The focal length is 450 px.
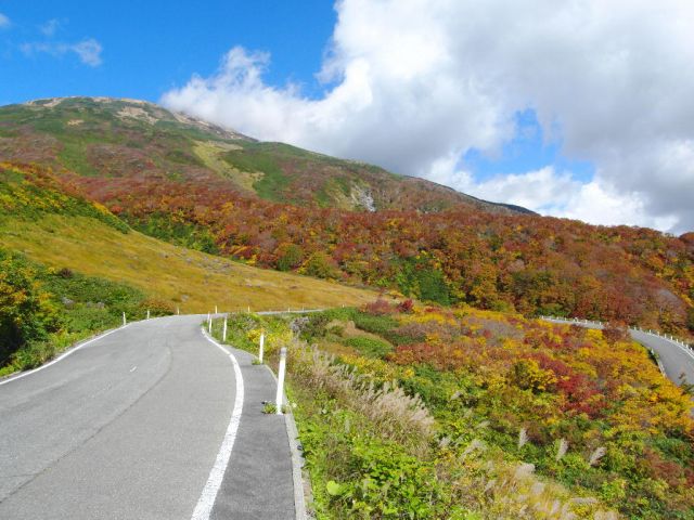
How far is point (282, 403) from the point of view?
8617 millimetres

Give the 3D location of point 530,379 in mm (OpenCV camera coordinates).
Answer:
(8732, 5693, 21266)

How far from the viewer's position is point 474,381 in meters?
21.1

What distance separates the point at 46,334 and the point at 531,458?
18825 mm

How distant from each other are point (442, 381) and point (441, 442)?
13394 mm

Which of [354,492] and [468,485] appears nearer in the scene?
[354,492]

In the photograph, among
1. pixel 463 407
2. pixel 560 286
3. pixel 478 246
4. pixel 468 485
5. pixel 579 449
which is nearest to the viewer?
pixel 468 485

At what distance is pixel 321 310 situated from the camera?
143 ft

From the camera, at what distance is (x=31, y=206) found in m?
52.1

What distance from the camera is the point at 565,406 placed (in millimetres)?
18688

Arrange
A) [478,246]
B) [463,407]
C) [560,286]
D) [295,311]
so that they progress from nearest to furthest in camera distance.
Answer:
[463,407] < [295,311] < [560,286] < [478,246]

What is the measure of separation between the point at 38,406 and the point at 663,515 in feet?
46.7

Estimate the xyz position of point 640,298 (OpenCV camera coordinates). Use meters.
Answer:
(39.18, 5.14, 59.78)

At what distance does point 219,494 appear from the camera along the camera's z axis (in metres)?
4.93

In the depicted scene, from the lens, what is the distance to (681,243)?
75250mm

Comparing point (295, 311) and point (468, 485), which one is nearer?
point (468, 485)

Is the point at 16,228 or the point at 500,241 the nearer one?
the point at 16,228

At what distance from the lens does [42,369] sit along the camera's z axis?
1364cm

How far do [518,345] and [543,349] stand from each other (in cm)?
159

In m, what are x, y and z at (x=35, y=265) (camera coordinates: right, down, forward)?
(-24.46, 0.47, 35.12)

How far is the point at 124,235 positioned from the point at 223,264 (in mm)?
14445

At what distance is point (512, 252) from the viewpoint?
7431cm

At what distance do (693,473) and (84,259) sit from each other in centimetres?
4860
